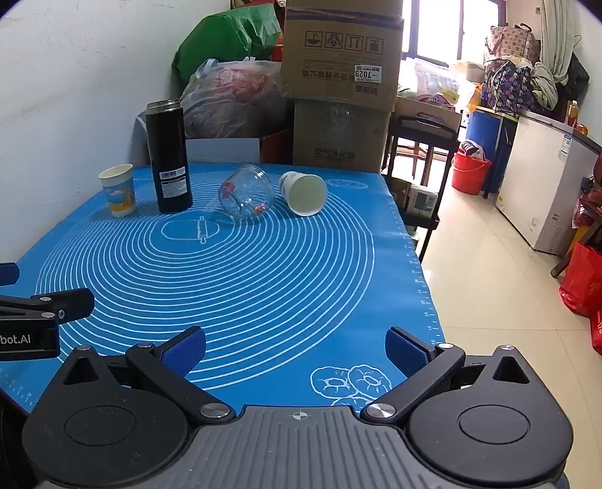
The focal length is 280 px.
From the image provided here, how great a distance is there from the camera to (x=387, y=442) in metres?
0.05

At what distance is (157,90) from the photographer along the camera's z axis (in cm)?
70.2

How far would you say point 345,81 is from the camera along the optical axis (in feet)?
1.72

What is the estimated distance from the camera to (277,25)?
0.81 m

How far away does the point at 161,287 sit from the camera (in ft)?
1.02

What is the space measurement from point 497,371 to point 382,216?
0.44 m

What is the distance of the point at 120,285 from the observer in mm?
308

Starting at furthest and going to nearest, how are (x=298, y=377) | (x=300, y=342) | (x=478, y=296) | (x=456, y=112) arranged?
1. (x=478, y=296)
2. (x=456, y=112)
3. (x=300, y=342)
4. (x=298, y=377)

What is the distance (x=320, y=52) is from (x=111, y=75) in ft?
1.78

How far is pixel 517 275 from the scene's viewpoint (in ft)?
3.81

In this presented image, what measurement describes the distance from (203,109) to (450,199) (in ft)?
6.04

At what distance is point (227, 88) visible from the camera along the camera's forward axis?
66.1 cm

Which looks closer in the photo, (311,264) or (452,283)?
(311,264)

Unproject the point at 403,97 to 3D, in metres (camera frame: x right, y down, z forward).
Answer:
(0.285, -0.459, 0.643)

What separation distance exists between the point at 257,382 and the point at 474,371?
0.18 metres

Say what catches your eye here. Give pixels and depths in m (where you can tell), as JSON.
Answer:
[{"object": "white paper cup", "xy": [303, 193], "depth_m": 0.444}, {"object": "blue silicone mat", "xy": [263, 278], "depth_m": 0.334}, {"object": "black flask", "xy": [168, 156], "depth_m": 0.407}, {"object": "clear glass jar", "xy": [247, 193]}, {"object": "tiled floor", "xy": [489, 293], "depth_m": 1.051}]

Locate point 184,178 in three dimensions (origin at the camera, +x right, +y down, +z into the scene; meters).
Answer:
(-0.201, -0.149, 0.448)

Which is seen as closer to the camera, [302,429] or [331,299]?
[302,429]
